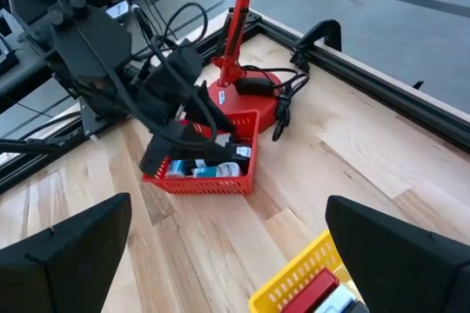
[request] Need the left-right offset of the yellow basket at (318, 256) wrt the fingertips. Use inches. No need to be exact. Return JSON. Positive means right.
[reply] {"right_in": 4}
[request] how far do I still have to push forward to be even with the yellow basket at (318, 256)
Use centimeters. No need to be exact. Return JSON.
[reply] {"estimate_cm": 11}
